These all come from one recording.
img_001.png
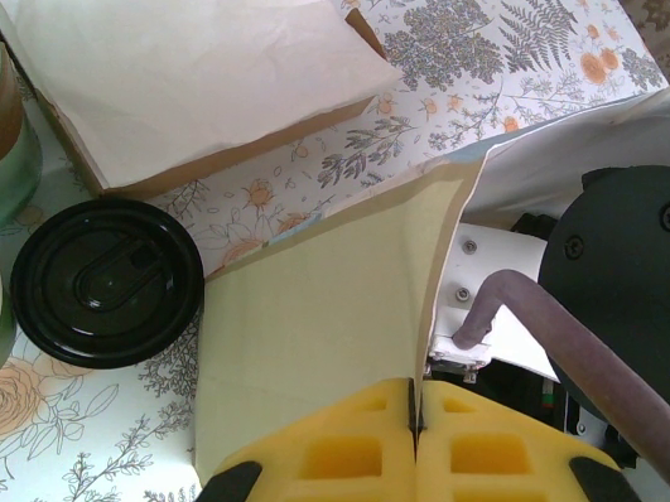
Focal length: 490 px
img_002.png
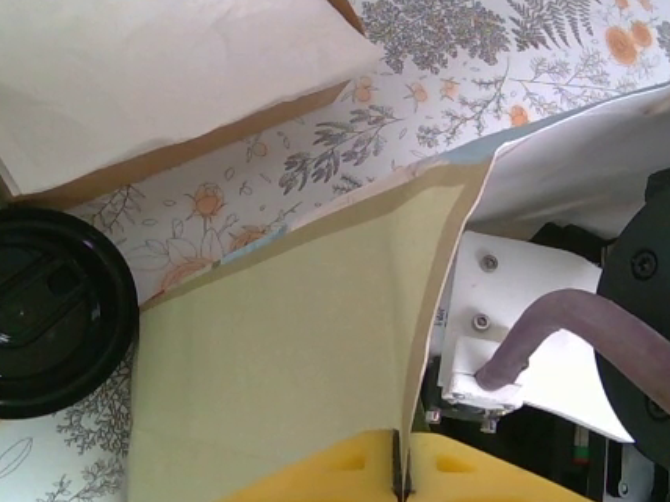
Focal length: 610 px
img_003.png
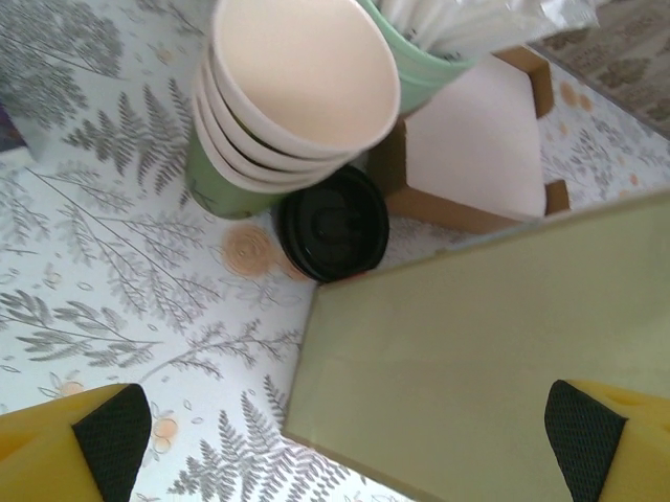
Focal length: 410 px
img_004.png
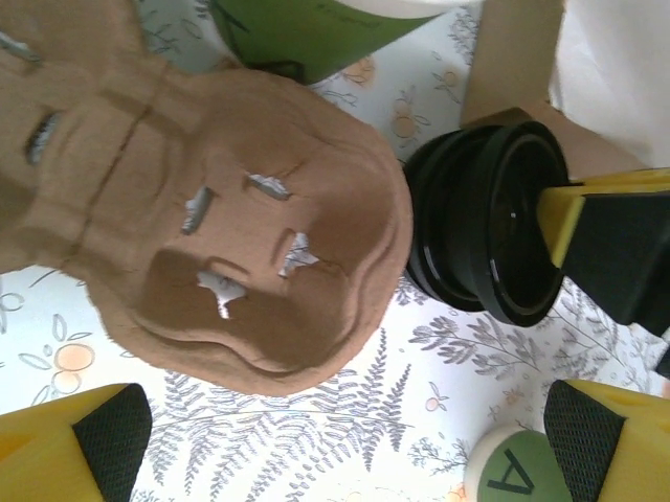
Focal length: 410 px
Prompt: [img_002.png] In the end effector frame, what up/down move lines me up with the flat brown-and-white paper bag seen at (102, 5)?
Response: Up: 45 millimetres.

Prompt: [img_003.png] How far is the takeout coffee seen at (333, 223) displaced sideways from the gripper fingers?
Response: Left: 7 millimetres.

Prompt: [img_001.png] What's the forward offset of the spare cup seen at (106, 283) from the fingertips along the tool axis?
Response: Around 159 millimetres.

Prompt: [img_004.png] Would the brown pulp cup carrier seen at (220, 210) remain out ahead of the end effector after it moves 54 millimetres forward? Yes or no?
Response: Yes.

